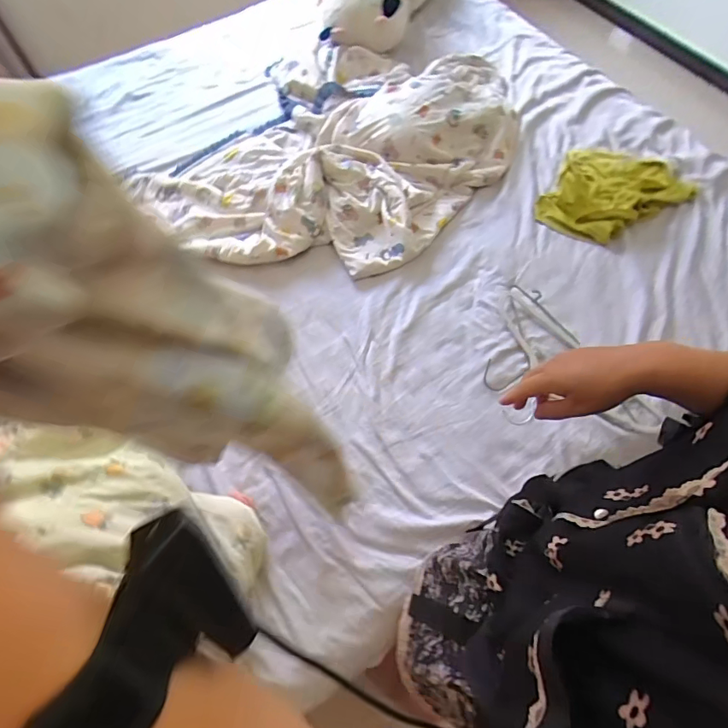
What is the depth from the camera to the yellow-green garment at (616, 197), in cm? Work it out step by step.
Edge pixels: (558, 175), (695, 198)
True span across the line of sight ≈ 32.0 cm
Apparent span = √((695 - 558)² + (198 - 175)²) = 139 px
Focal length ≈ 470 px
Depth = focal length · true span / apparent span = 470 · 32.0 / 139 = 108.2 cm
